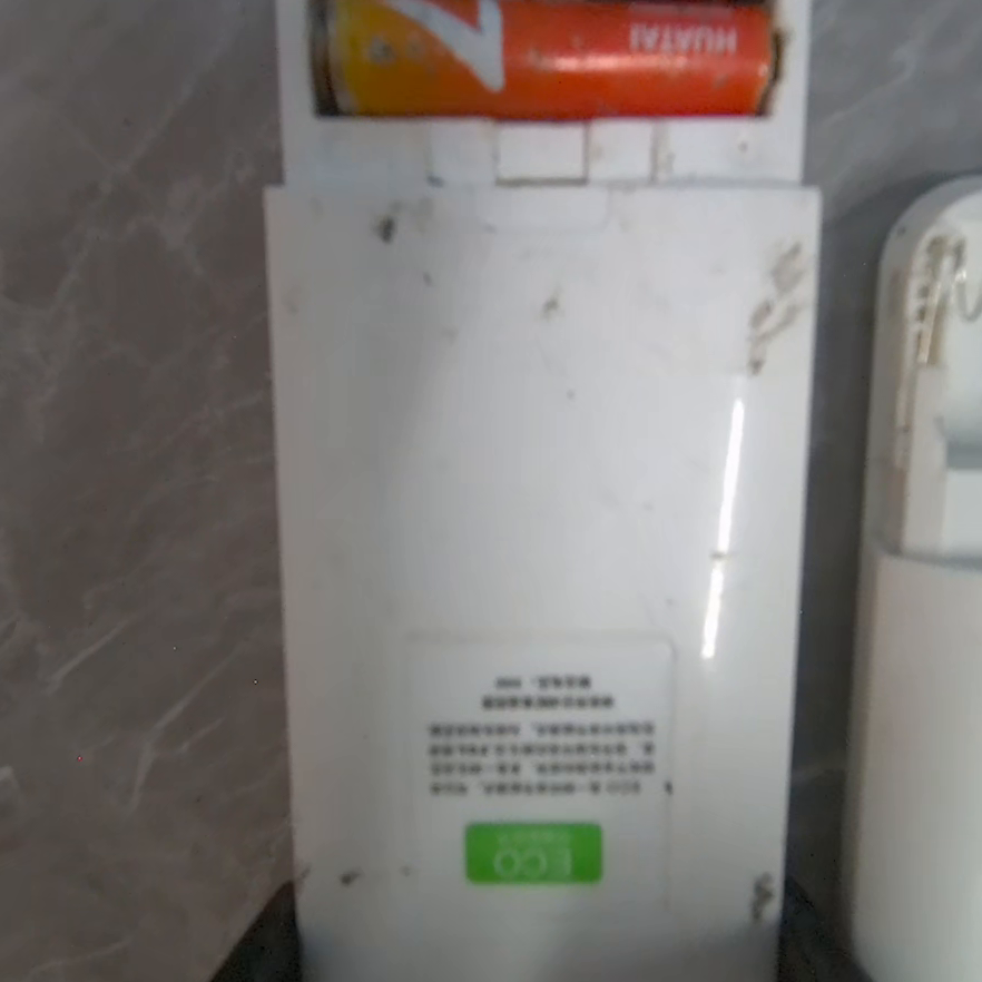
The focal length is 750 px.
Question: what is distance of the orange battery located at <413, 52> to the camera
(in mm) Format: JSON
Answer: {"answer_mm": 72}

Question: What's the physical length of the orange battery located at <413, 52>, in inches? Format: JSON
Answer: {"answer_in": 1.8}

